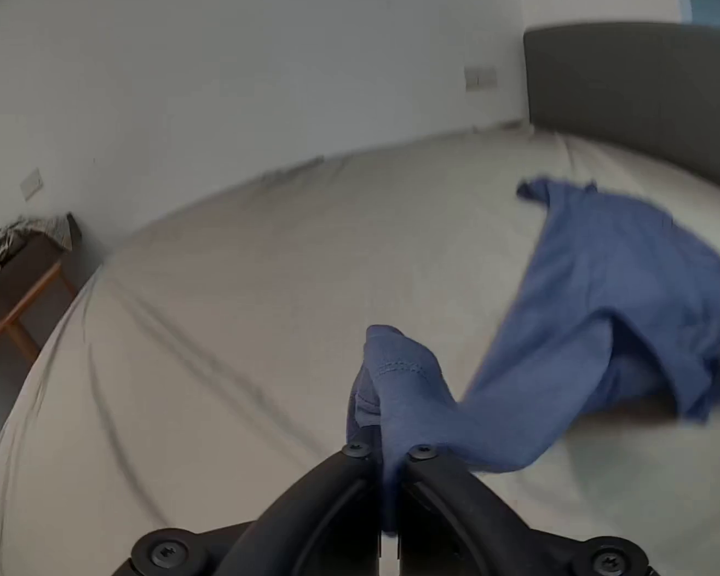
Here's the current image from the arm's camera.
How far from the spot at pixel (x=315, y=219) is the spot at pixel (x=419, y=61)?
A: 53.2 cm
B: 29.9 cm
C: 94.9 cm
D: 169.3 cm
C
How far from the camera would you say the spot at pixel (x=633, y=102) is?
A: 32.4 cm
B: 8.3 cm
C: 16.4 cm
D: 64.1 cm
D
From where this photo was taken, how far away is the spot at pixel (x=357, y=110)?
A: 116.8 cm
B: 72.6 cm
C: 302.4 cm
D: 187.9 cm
A
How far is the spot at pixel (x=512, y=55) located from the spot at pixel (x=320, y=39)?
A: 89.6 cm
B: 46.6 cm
A
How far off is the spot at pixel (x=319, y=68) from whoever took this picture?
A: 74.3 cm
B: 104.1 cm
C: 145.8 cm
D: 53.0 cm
B
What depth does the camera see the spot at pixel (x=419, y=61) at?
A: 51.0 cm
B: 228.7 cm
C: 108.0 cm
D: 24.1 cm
C
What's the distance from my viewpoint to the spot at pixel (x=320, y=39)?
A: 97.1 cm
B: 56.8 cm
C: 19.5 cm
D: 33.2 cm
A
